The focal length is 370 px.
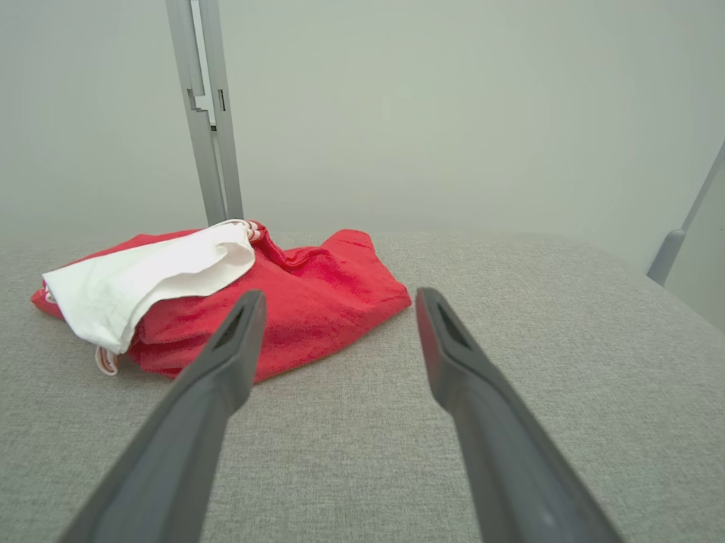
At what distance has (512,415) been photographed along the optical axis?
0.072 meters

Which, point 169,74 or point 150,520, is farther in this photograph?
point 169,74

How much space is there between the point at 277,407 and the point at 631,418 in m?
0.230

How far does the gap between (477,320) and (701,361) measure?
176mm

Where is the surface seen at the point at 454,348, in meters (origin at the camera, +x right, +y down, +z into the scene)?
(0.021, 0.017, 0.087)

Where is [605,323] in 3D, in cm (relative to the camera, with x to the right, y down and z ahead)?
(21.0, 4.6, 34.2)

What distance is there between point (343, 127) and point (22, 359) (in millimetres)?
594

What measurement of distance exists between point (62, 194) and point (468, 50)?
823 millimetres

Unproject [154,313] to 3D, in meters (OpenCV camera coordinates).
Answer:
(-0.127, 0.026, 0.216)

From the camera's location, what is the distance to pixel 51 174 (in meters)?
0.674

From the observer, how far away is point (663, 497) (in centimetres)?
21.1

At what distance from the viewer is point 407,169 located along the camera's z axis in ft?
2.428

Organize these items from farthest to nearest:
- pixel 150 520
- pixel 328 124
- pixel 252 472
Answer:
pixel 328 124, pixel 252 472, pixel 150 520

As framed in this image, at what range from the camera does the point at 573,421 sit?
24.9 cm

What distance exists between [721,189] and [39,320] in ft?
4.104

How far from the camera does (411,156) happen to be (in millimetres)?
728

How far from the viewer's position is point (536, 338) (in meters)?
0.313

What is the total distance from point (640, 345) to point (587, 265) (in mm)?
141

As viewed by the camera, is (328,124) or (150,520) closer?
(150,520)

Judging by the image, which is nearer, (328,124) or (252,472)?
(252,472)

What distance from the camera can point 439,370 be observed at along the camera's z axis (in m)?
0.088

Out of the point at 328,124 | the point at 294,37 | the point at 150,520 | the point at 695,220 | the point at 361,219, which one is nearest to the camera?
the point at 150,520

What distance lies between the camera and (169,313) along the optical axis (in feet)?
0.717
